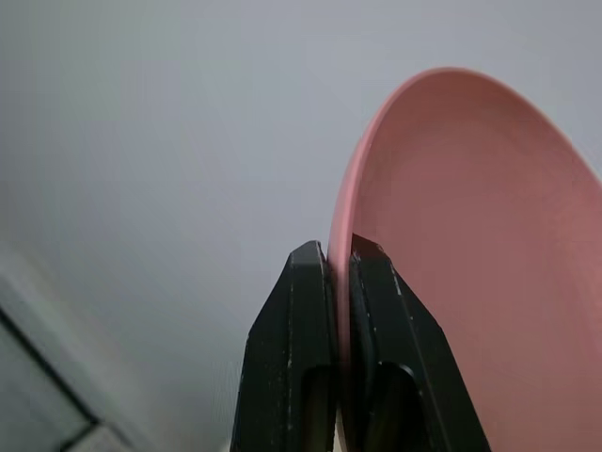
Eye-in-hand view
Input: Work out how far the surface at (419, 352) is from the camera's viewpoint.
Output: Close to 6.3 cm.
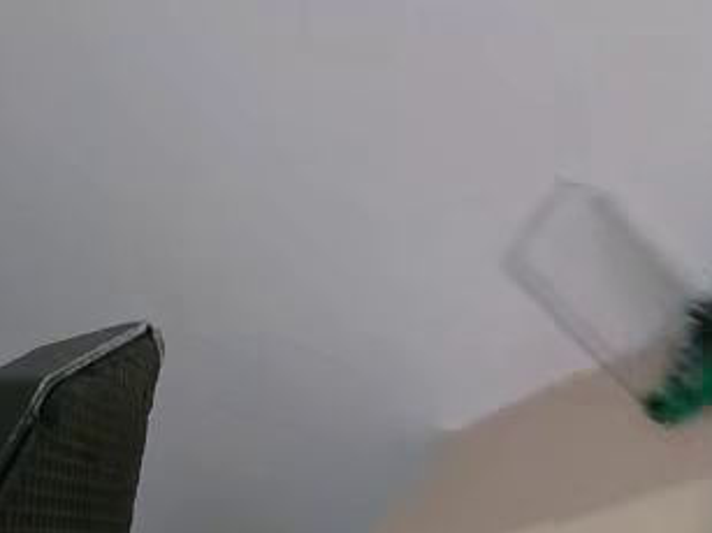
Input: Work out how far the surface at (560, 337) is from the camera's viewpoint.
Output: Close to 77.1 cm.
